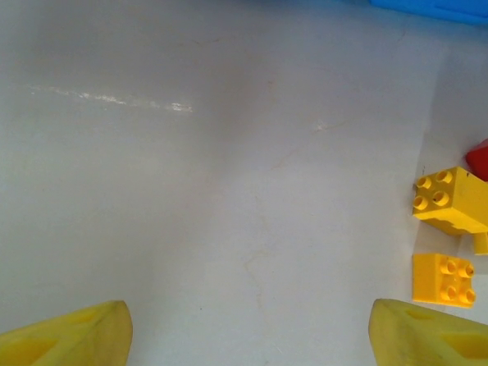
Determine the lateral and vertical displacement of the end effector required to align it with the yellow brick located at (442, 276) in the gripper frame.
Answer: It's 123 mm right and 62 mm down in the gripper's frame.
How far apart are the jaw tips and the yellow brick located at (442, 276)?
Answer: I'd put it at 166 mm.
